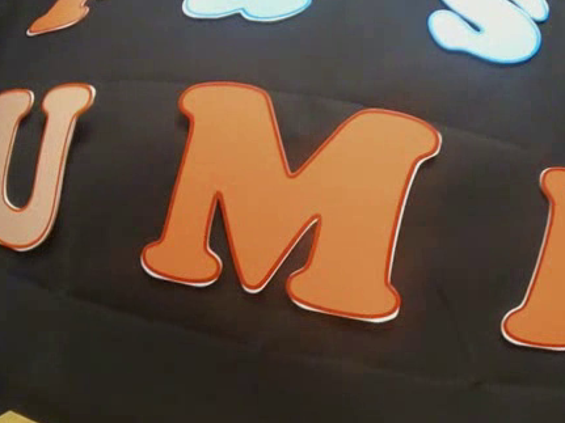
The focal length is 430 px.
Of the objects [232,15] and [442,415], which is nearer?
[442,415]

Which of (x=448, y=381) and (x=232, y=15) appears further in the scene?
(x=232, y=15)

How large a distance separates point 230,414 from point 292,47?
2.053 feet

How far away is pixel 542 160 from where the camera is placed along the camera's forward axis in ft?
1.684

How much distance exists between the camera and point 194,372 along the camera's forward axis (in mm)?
573

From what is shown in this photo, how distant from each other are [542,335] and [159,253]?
570 millimetres

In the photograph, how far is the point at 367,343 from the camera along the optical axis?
0.532 meters

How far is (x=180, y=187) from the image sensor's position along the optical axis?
58.1 centimetres

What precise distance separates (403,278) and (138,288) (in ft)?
1.255

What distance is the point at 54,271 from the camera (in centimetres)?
60.3

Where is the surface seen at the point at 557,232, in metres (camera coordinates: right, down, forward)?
(0.383, 0.021, 0.496)

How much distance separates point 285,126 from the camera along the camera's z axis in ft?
1.875

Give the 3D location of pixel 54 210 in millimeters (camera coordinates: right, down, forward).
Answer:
(-372, -23, 603)

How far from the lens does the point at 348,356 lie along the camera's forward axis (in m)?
0.536

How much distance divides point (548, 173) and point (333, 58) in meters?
0.366

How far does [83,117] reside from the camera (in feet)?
2.035

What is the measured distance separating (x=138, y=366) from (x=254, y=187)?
35.4cm

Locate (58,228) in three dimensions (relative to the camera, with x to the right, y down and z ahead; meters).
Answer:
(-0.366, 0.010, 0.605)

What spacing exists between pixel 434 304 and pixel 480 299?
0.217 feet

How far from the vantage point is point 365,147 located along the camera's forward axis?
547mm
